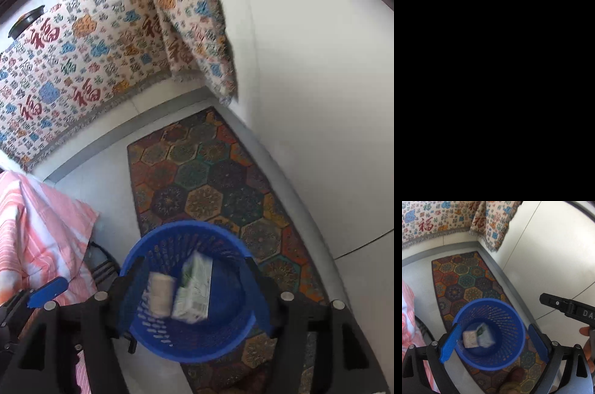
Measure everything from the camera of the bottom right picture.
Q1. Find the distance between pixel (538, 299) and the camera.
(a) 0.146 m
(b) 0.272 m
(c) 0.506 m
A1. (c)

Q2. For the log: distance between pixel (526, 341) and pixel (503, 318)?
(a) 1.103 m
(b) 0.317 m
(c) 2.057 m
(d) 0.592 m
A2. (b)

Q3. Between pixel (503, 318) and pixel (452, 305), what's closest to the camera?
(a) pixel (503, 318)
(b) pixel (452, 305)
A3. (a)

